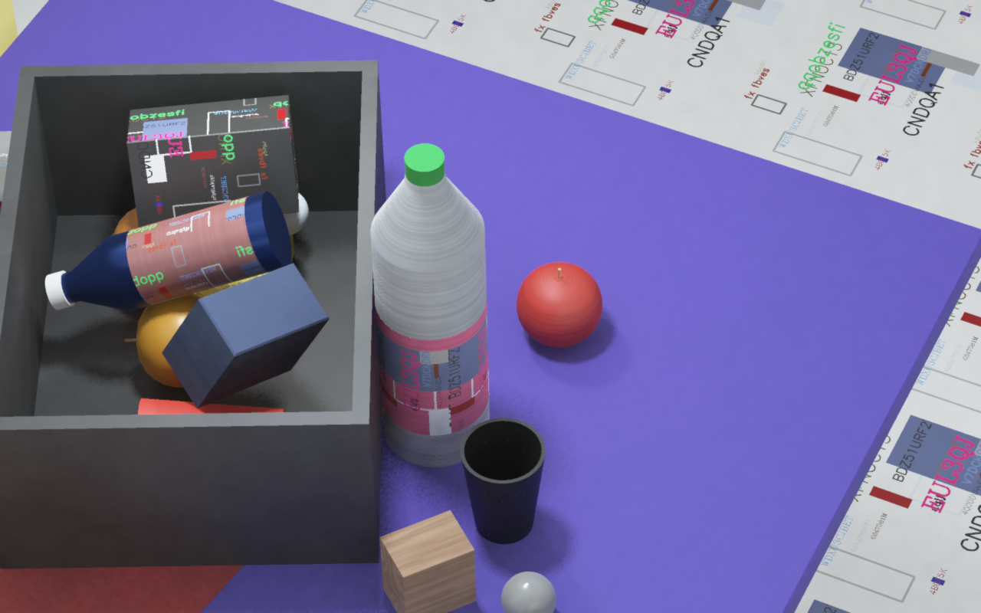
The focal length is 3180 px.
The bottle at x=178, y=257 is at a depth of 8 feet.
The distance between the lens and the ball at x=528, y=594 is 8 feet.
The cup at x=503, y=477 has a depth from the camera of 8 feet.
